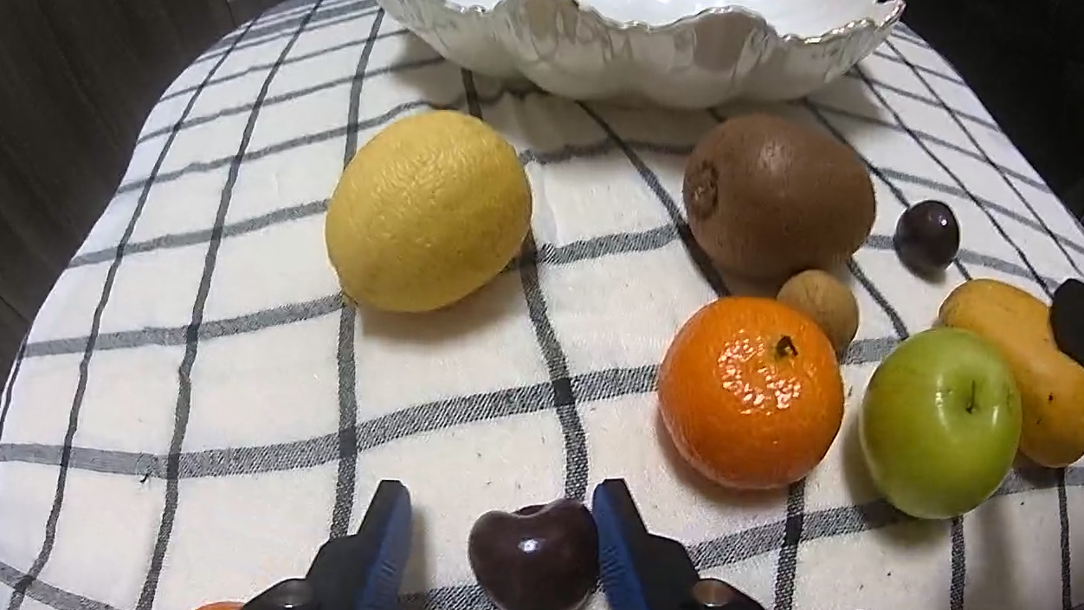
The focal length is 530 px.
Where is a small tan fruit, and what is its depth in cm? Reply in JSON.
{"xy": [811, 292], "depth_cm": 13.1}
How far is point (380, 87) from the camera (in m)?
0.250
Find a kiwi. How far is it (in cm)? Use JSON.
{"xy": [777, 198], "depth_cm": 12.9}
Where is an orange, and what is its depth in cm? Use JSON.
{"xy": [749, 386], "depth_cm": 10.6}
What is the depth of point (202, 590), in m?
0.123
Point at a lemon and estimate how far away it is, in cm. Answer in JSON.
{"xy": [427, 217], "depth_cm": 13.0}
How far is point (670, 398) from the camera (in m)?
0.118
